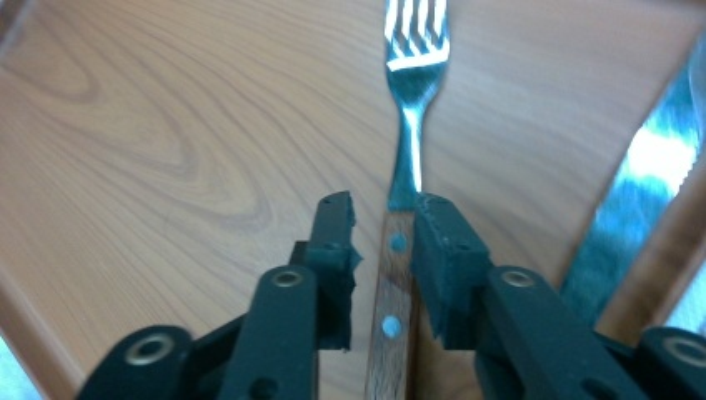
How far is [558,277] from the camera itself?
113mm

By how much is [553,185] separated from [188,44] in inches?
7.15

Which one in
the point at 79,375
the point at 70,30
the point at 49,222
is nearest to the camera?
the point at 79,375

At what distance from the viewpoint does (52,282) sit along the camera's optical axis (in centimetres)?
18.9

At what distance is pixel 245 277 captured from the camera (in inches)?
5.89

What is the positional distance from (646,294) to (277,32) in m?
0.17

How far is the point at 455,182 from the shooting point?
0.422ft

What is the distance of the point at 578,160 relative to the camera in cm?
11.7

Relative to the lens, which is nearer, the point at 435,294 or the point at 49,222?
the point at 435,294

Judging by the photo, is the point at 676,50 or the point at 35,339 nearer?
the point at 676,50

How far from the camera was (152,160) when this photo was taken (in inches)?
7.05

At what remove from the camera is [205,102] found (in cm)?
17.5

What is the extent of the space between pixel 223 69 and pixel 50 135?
0.402 feet

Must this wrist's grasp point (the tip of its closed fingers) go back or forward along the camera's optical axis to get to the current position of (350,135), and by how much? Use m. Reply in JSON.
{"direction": "forward", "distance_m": 0.033}

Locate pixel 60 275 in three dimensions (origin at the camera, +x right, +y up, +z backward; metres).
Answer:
(-0.153, -0.040, -0.188)

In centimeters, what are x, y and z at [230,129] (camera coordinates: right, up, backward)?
(-5.6, 3.2, -16.6)

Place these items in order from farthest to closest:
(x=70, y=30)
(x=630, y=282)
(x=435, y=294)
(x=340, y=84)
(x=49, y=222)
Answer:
(x=70, y=30)
(x=49, y=222)
(x=340, y=84)
(x=630, y=282)
(x=435, y=294)

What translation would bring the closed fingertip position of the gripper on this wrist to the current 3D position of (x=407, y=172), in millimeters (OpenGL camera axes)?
(11, 16, -21)

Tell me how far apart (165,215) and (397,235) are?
11.7 centimetres

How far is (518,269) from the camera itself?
0.07m

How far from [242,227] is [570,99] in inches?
5.23

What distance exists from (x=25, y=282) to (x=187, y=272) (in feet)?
0.37

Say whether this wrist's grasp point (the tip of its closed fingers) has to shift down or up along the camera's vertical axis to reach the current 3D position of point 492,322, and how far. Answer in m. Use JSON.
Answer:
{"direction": "down", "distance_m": 0.017}

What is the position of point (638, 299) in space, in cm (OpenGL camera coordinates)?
(8.3, -2.9, -10.5)

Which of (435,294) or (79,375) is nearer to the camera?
(435,294)

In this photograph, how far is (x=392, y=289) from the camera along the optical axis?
107 mm

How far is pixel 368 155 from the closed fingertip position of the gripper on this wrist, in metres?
0.04
